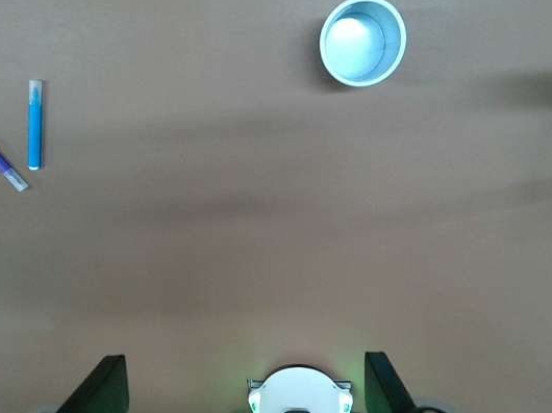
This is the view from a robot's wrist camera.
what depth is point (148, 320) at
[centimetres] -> 69.7 centimetres
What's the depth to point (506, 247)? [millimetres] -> 600 millimetres
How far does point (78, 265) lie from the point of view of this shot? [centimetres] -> 66.7 centimetres
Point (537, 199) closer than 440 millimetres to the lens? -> no
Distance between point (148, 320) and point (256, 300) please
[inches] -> 7.8 inches
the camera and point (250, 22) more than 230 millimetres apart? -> yes
